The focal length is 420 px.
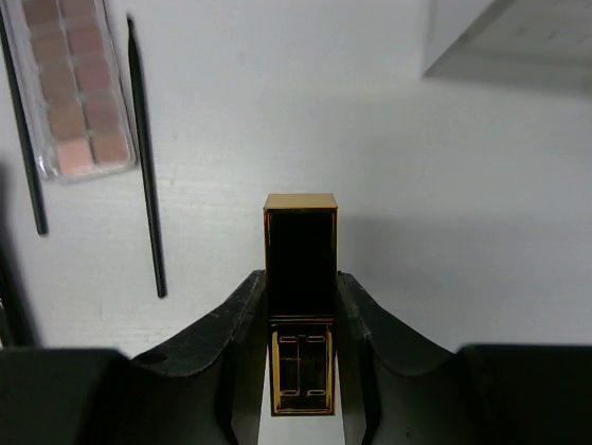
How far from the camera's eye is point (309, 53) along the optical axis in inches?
9.69

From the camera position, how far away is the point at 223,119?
24.6 centimetres

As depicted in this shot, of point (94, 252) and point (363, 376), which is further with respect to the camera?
point (94, 252)

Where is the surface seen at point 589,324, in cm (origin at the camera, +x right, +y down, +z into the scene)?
(17.8, 6.2, 24.8)

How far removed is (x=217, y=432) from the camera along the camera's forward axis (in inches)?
2.50

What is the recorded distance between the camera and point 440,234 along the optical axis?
247 millimetres

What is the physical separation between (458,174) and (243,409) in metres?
0.206

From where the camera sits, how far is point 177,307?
0.245m

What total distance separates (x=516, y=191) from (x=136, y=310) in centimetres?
23.7

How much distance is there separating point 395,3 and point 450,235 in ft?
0.466

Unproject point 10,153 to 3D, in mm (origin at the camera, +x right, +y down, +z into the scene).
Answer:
(-168, -41, 244)

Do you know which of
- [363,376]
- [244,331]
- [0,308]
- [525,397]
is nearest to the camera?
[525,397]

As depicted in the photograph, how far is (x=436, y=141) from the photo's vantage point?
24.7 cm

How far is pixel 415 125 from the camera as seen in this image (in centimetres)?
24.7

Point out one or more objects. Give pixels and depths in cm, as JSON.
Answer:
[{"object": "black-gold case", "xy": [300, 235], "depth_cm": 12.7}, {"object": "white organizer", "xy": [527, 23], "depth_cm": 17.7}]

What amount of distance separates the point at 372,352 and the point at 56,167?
234 mm

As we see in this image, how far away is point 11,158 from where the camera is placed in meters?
0.244

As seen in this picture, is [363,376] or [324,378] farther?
[324,378]
